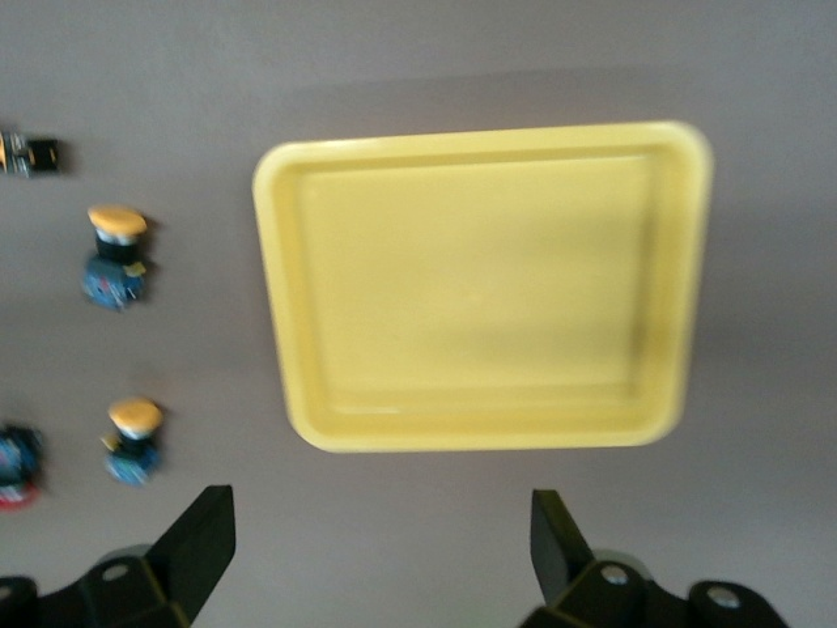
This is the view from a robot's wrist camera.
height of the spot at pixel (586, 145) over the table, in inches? Its height is 0.7 in.
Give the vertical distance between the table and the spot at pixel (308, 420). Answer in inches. Its height is 1.0 in.
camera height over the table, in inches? The camera is at 16.2 in.
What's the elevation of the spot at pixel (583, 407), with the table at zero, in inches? It's 0.0 in up.
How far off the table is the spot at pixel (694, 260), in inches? Its height is 0.8 in.
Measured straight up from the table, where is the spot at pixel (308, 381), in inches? Its height is 0.7 in.
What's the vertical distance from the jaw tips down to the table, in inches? The tips are 11.0 in up.
